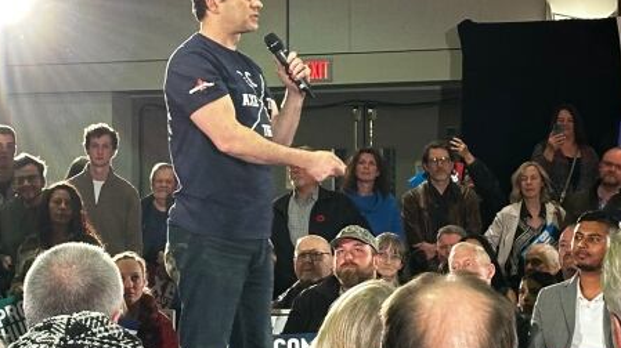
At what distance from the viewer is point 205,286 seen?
404cm

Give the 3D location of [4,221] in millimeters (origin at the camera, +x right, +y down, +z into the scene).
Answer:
(-1713, 268, 8383)

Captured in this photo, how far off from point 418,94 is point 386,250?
5.30 meters

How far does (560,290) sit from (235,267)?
200 centimetres

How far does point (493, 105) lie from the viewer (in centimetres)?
1197

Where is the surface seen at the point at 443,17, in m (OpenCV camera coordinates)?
(1.11, -1.32, 12.73)

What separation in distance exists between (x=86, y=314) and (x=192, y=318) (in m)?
1.55

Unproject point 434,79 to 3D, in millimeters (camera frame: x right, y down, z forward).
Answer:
(1045, -796, 12729)

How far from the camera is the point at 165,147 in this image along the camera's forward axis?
1427 cm

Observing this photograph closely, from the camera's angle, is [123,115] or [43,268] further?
[123,115]

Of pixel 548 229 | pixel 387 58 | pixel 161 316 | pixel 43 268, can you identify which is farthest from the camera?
pixel 387 58

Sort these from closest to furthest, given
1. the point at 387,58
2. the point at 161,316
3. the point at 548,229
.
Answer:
the point at 161,316
the point at 548,229
the point at 387,58

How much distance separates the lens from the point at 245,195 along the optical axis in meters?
4.12

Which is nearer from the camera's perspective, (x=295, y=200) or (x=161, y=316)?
(x=161, y=316)

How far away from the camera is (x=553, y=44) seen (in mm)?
11822

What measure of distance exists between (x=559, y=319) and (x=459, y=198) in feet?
13.4

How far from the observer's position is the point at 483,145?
11911mm

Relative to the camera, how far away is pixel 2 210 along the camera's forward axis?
8.49m

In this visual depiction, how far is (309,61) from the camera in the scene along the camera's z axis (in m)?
13.2

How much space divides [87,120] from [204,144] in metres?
10.2

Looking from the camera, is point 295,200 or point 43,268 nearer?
point 43,268

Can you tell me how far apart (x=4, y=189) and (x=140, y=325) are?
326 cm

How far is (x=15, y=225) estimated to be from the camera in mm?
8261
